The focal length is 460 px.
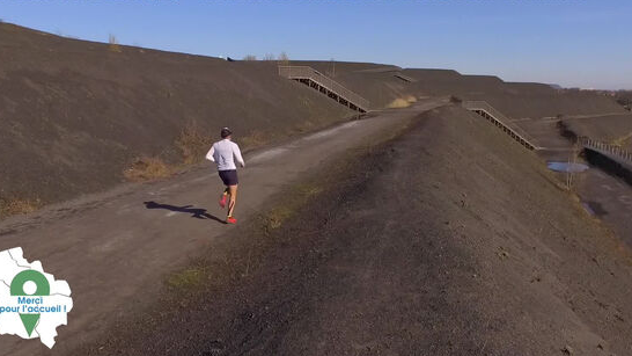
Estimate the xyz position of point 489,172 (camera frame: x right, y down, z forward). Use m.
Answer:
(8.73, -0.30, 22.86)

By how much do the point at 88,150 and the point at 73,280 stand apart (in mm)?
9442

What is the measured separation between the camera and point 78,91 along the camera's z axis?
19.7m

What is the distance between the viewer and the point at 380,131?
28.9 m

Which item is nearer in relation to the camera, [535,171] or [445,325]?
[445,325]

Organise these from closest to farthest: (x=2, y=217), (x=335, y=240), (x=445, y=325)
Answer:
(x=445, y=325)
(x=335, y=240)
(x=2, y=217)

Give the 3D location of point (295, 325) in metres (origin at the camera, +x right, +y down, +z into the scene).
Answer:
(-0.26, 1.91, 6.01)

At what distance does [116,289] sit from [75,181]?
766cm

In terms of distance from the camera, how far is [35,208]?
11928 mm

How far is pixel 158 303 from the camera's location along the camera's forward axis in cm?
731

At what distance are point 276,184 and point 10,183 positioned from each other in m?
7.00

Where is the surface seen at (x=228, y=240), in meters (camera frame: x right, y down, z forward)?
(-1.85, 1.34, 10.01)

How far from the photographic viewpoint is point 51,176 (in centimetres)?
1366

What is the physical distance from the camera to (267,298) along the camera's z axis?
7131 mm

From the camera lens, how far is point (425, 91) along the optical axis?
76.1 m

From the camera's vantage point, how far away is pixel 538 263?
1116 centimetres

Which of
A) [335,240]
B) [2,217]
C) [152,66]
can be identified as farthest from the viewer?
[152,66]

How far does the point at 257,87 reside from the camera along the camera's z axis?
3519 cm

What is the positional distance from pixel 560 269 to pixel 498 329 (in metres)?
7.08

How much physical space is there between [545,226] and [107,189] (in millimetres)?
15281

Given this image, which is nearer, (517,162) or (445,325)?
(445,325)

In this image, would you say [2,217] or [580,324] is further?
[2,217]

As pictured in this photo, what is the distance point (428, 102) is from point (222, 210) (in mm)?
51244
